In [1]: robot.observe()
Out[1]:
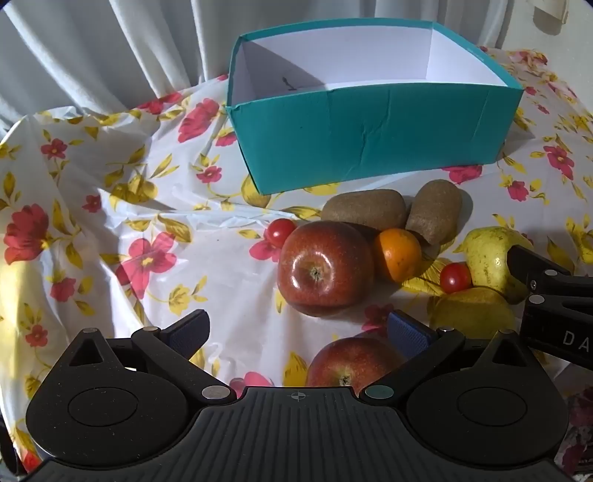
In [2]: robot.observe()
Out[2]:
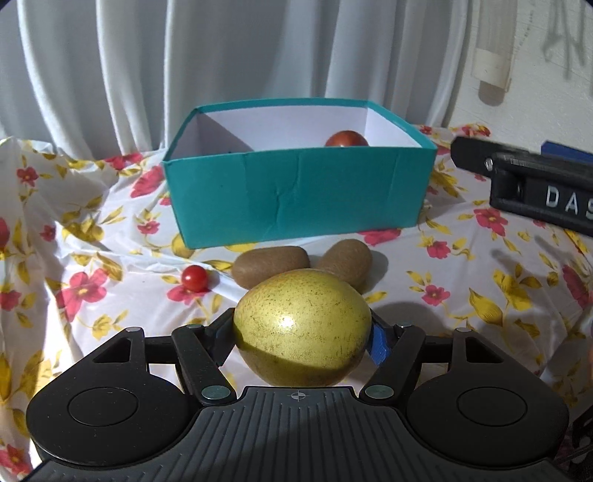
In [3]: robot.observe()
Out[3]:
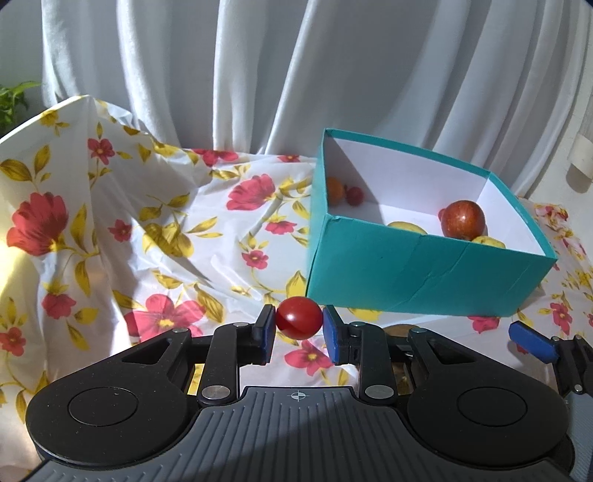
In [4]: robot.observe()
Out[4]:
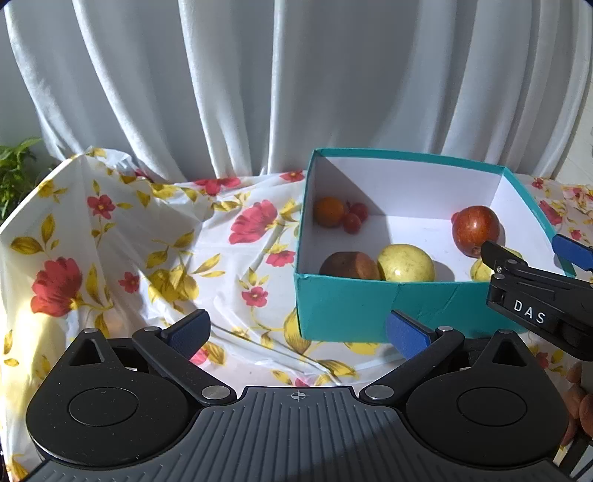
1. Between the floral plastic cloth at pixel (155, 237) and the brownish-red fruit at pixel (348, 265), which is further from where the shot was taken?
The floral plastic cloth is the farther one.
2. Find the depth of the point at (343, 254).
It's 28.5 centimeters away.
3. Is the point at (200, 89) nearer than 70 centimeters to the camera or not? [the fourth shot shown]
Yes
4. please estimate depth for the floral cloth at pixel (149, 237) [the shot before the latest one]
26.2 centimeters or so.
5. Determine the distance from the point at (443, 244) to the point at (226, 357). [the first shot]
That's roughly 21.1 centimeters.
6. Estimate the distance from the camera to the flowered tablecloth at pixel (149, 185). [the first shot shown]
About 31.7 centimeters.
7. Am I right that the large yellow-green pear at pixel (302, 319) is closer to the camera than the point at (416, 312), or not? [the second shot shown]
Yes
